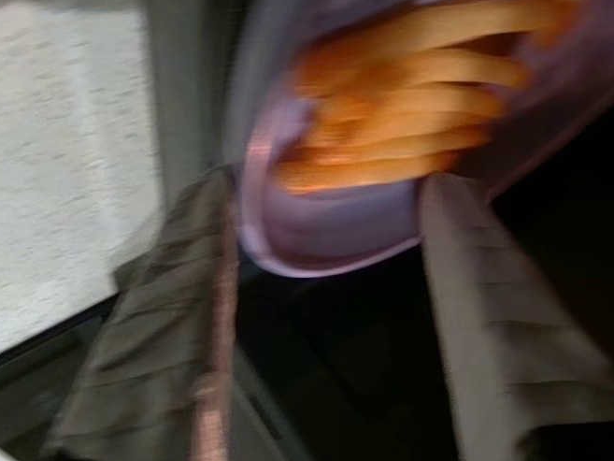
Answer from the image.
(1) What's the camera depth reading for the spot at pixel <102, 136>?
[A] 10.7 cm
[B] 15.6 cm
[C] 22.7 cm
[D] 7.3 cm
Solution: C
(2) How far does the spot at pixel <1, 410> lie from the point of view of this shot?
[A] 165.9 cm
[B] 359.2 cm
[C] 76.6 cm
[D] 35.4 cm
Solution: D
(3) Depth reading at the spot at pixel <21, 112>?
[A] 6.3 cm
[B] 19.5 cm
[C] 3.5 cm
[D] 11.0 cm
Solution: B
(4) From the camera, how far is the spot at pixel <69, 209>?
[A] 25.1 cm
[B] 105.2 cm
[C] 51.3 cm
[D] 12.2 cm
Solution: A
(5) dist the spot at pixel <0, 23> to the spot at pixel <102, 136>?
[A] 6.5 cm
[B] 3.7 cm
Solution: A
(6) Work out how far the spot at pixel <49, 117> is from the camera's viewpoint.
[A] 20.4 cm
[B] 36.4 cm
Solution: A
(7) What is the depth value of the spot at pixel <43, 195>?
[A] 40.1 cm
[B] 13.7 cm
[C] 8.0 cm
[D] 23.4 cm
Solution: D
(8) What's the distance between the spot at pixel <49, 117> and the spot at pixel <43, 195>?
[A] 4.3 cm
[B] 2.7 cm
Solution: A
